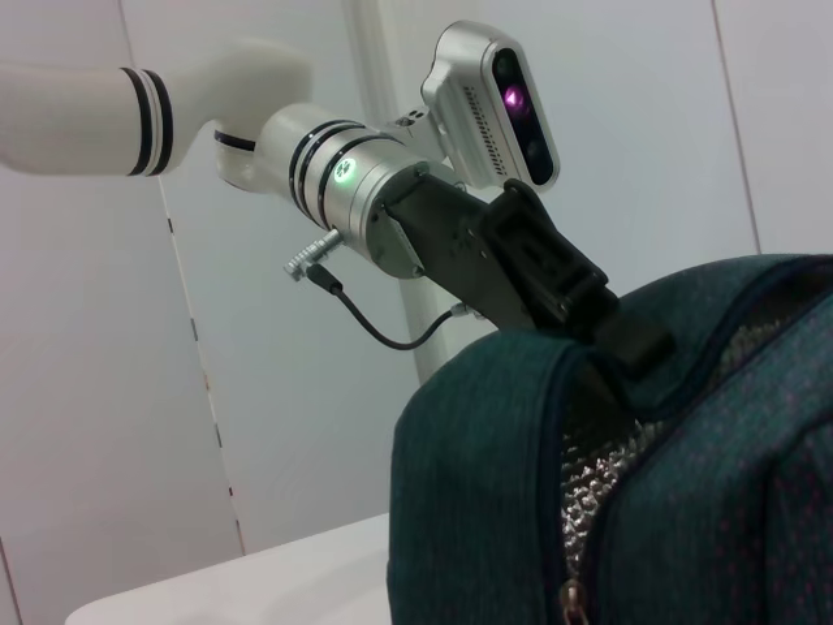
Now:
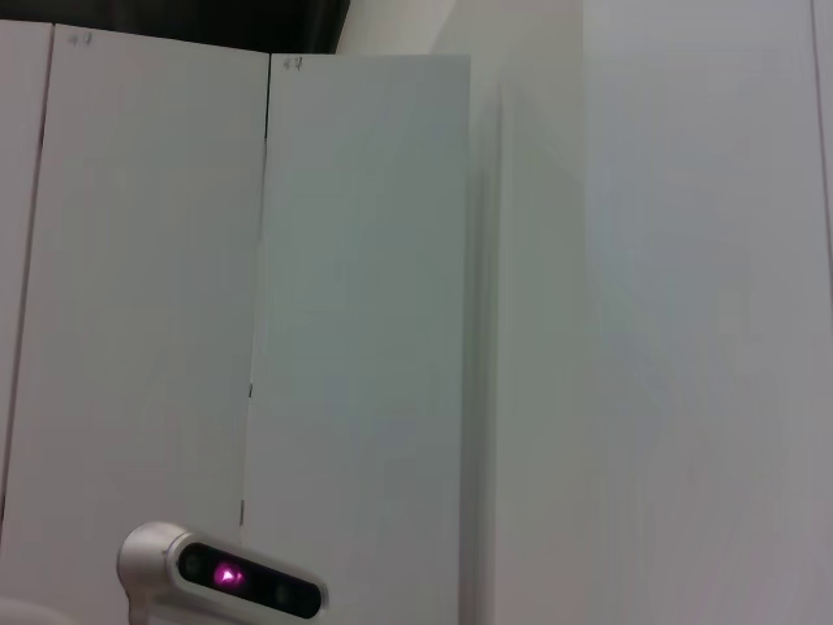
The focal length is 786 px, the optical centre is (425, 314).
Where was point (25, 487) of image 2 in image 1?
out of view
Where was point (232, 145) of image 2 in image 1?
out of view
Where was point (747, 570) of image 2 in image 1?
[660, 208]
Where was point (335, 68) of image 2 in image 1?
out of view
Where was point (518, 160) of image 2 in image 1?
out of view
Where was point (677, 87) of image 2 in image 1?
out of view
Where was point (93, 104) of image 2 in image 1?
out of view
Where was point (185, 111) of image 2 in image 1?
out of view
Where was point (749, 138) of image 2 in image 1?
out of view
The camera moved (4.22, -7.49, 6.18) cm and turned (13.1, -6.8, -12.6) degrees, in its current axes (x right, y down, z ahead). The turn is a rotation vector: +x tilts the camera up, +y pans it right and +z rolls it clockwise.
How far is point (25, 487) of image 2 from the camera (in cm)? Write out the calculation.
Same point in image 1: out of view, so can't triangulate
Estimated depth: about 122.1 cm
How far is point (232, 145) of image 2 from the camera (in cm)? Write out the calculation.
Same point in image 1: out of view, so can't triangulate
Estimated depth: about 129.7 cm
